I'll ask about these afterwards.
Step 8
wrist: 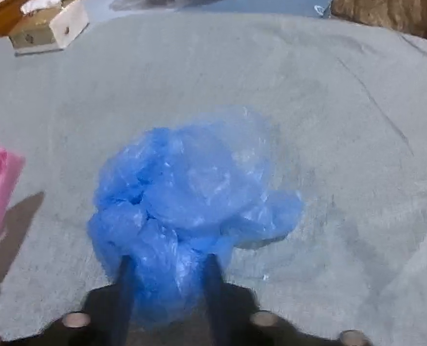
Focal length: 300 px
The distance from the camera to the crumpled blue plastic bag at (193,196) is 5 in.
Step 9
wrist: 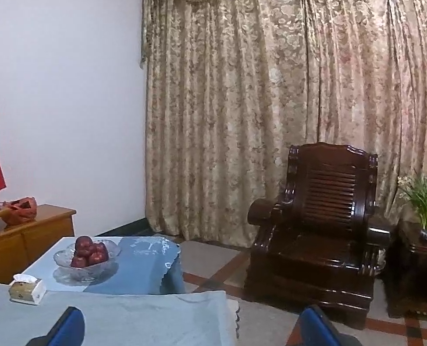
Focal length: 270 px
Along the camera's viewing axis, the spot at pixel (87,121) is 87 in out.
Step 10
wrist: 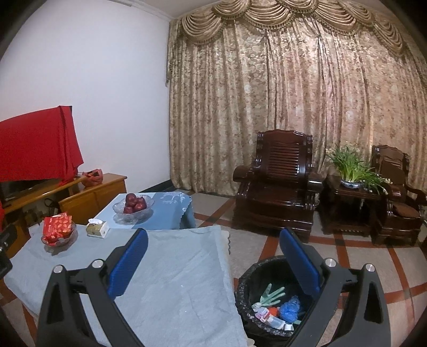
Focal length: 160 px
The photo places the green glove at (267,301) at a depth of 20 in.
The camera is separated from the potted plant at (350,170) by 48 in.
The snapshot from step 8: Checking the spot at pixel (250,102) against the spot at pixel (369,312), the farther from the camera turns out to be the spot at pixel (250,102).
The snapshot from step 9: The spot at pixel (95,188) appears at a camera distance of 91 in.
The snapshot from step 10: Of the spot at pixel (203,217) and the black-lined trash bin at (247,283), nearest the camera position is the black-lined trash bin at (247,283).
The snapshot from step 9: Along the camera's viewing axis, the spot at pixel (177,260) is 51 in out.
